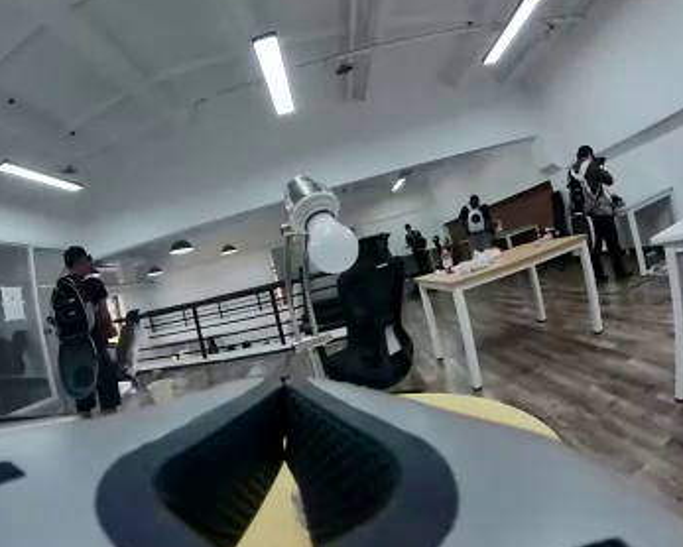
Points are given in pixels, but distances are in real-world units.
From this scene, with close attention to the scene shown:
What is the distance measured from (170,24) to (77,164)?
3089 mm

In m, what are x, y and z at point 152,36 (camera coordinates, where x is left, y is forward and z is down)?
(1.880, 2.082, -2.453)

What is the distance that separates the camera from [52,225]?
138.30 inches

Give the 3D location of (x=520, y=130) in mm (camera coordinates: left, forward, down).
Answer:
(-2954, 4217, -2160)

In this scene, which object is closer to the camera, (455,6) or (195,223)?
(455,6)

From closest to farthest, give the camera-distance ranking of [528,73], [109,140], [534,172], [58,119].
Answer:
[58,119], [109,140], [528,73], [534,172]

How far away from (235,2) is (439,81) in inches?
133.42

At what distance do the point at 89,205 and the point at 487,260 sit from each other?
19.814 ft

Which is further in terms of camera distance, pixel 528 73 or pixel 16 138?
pixel 528 73

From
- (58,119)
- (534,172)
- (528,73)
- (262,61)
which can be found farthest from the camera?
(534,172)

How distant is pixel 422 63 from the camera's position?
3.67 m

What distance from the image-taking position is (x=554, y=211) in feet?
14.76

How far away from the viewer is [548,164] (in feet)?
14.30

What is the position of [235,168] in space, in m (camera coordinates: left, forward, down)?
(1.610, 4.165, -1.616)

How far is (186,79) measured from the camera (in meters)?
2.89

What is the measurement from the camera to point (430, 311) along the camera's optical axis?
104.87 inches

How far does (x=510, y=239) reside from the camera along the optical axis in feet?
18.57

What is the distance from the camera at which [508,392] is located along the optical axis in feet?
5.99

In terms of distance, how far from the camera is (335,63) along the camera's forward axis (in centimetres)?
330.9

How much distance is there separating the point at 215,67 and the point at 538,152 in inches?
202.98

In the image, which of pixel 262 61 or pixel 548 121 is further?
pixel 548 121

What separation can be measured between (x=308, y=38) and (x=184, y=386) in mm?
4510

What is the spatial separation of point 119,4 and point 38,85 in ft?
5.00
